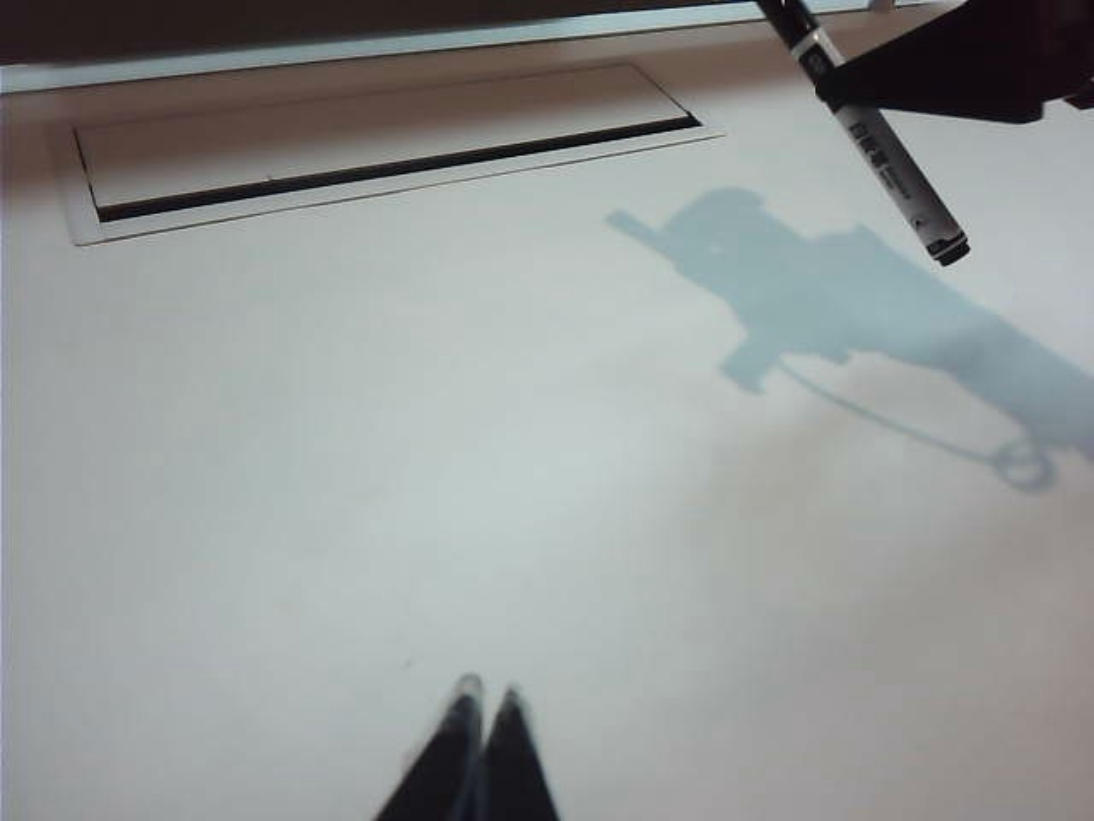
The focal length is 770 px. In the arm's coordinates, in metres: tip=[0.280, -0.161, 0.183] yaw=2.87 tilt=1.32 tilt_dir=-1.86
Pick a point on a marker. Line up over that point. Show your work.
Marker: at (910, 200)
Spot straight below the gripper: below the image
Gap right in the image ~ 0.155 m
Gap up in the image ~ 0.256 m
Image right, in the arm's axes = (cos(yaw), sin(yaw)) = (cos(2.87), sin(2.87)) = (-0.963, 0.268)
Image up, in the arm's axes = (-sin(yaw), cos(yaw)) = (-0.268, -0.963)
Move = gap right * image right + gap up * image up = 0.155 * (-0.963, 0.268) + 0.256 * (-0.268, -0.963) = (-0.218, -0.205) m
New position = tip + move = (0.280, -0.161) + (-0.218, -0.205) = (0.062, -0.366) m
Length of the move = sqrt((-0.218)**2 + (-0.205)**2) = 0.299 m
Lined up before the move (within 0.02 m)? 0.299 >= 0.02, so no
